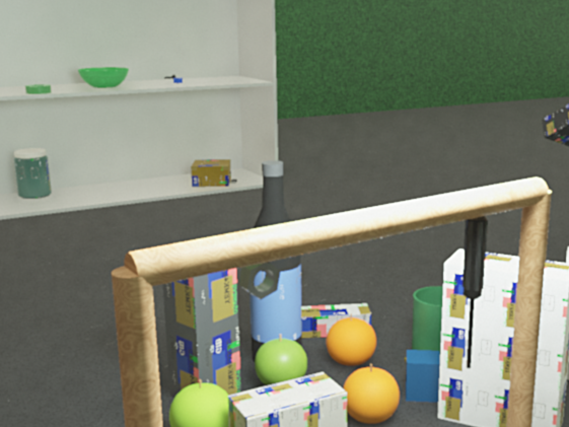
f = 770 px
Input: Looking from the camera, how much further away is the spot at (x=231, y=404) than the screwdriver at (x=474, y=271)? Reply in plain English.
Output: 0.207 metres, approximately.
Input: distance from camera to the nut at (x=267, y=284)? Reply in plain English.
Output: The nut at (x=267, y=284) sits about 0.571 metres away.
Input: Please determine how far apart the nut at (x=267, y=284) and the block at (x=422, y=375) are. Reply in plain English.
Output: Just about 0.512 metres.
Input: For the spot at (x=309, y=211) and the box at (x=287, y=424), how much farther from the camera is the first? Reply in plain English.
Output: Close to 1.140 metres.
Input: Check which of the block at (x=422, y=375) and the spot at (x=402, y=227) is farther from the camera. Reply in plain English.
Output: The block at (x=422, y=375), it's more distant.
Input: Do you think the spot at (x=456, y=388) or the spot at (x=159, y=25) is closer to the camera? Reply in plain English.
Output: The spot at (x=456, y=388) is nearer the lens.
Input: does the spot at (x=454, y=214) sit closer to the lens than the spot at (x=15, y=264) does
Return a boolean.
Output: true
